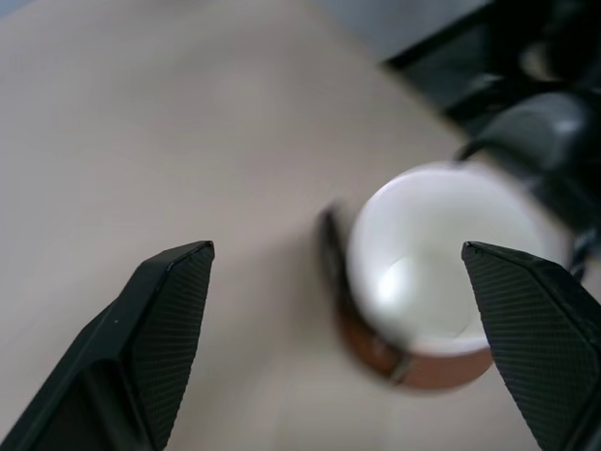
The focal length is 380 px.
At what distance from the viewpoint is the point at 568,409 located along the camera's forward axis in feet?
0.212

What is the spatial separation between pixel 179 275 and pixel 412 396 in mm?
196

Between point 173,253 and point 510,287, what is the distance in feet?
0.245

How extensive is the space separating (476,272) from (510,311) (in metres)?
0.017

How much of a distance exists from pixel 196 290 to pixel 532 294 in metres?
0.072

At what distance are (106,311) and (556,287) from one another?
8.2 centimetres

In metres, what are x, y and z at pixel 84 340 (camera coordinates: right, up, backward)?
(-0.035, -0.019, -0.061)

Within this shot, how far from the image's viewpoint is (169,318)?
0.072 meters

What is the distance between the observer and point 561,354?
67 mm

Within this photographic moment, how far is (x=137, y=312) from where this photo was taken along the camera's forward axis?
0.064 m

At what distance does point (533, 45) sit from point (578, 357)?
114.4 centimetres

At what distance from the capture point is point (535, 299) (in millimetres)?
74

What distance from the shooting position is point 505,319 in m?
0.085

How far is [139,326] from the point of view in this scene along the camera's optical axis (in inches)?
2.46

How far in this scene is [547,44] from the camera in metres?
0.932

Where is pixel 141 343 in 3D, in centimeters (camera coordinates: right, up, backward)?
(-2.6, -1.9, -6.2)

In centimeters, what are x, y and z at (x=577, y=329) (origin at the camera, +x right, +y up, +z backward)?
(4.6, -1.7, -6.4)

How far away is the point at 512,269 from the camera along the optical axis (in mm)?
82
